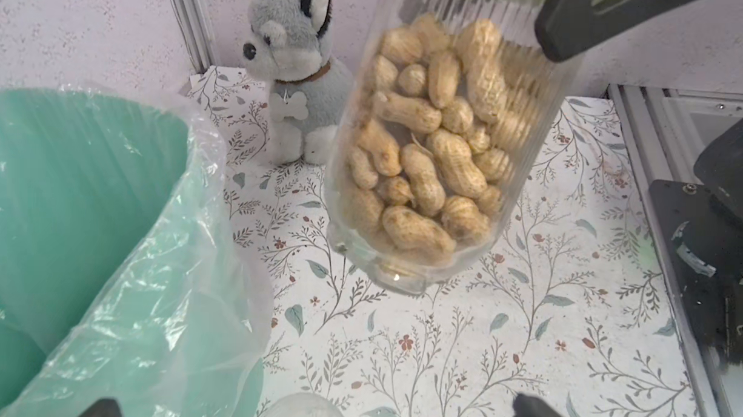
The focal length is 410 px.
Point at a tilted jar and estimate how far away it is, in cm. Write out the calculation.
Pixel: (409, 262)
Opposite edges: (366, 50), (559, 108)
Apparent span = √((559 - 366)² + (108 - 50)²) = 202 px
Physical span ≈ 7.4 cm
Depth = focal length × physical span / apparent span = 410 × 7.4 / 202 = 15.0 cm
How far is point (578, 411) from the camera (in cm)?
34.6
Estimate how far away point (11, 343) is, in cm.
29.7
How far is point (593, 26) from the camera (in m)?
0.121
